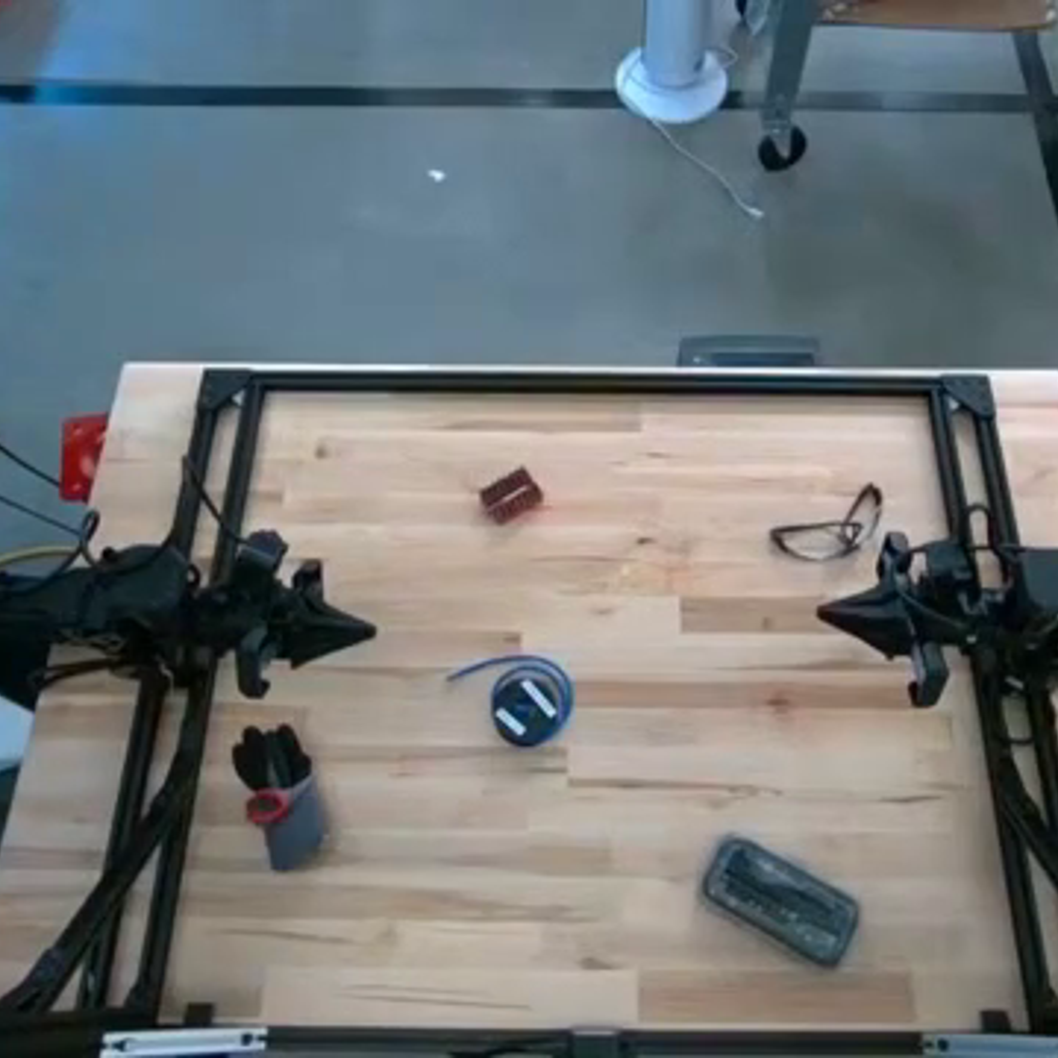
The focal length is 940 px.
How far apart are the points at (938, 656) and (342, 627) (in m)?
0.534
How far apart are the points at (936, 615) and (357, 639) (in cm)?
53.1
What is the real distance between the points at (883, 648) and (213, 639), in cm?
62.5
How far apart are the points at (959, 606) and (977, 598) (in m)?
0.017
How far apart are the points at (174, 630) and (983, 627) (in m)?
0.740
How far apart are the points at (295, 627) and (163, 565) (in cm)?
12.5
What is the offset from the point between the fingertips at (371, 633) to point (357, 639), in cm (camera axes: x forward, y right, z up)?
-0.5, -1.3, -0.5
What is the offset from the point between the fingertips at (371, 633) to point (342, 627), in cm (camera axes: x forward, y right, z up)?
-1.4, -2.4, 0.7
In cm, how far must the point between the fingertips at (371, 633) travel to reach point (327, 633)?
4.0
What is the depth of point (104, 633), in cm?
83.2
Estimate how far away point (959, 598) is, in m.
0.806
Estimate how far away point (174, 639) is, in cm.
86.5
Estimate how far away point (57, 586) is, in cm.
86.9
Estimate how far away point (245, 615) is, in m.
0.847
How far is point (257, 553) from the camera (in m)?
0.834
